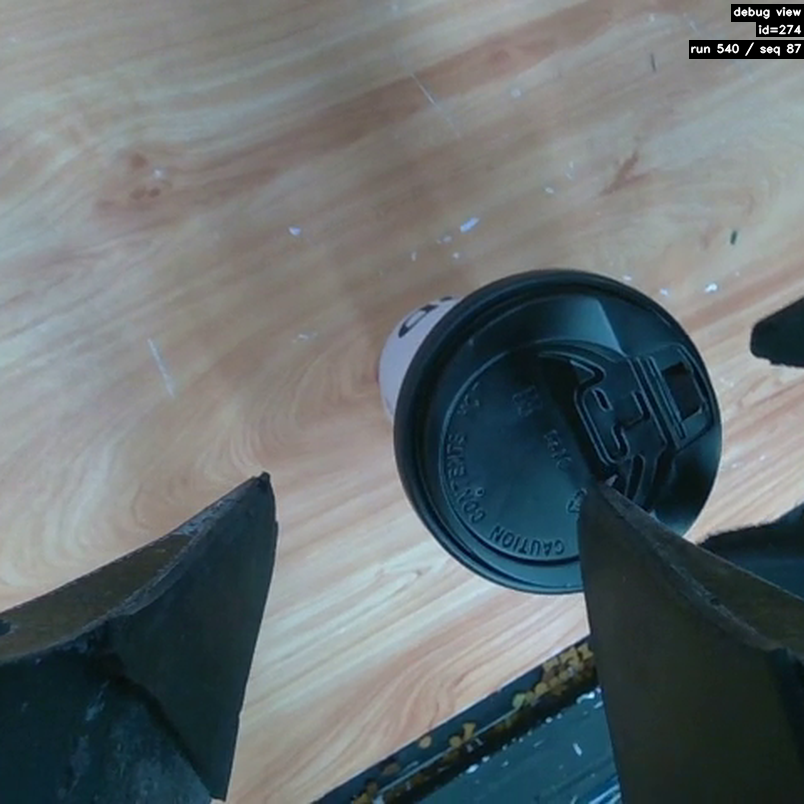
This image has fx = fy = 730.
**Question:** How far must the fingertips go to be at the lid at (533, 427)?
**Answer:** 4.8 cm

